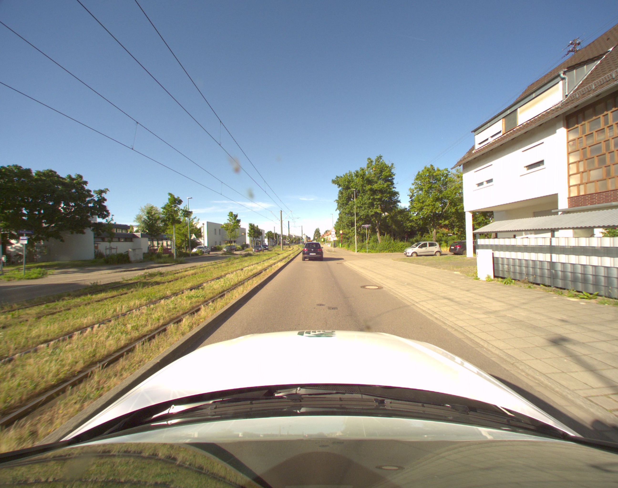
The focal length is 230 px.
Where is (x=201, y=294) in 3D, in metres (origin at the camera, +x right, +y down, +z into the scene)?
(-3.26, 1.51, 6.75)

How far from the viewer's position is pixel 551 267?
5811 mm

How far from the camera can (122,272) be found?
17.2m

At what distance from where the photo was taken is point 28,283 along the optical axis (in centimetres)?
1275

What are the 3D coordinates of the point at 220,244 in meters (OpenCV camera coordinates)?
(-26.24, 0.41, 65.08)

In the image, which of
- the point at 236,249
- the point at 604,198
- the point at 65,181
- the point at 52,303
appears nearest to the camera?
the point at 52,303

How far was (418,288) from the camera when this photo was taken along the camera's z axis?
24.2 ft

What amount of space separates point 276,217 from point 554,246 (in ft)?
123

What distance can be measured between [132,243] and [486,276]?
1800 inches

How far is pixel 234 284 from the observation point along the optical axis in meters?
8.64

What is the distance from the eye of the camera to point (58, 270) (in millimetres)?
18001

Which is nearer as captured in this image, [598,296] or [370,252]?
[598,296]

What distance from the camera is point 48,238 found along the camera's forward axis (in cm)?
2342

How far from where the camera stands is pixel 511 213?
17225 millimetres

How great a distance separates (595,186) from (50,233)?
3995 centimetres

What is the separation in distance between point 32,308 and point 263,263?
11539 mm

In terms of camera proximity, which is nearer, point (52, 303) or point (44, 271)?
point (52, 303)

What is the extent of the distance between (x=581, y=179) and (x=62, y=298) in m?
21.2

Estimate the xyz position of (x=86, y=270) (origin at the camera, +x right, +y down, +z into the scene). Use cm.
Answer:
(-1735, 213, 1771)

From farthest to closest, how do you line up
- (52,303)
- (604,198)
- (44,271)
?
1. (44,271)
2. (604,198)
3. (52,303)

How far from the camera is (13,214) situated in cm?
1943

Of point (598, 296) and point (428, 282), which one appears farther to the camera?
point (428, 282)

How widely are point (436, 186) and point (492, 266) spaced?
25.6m
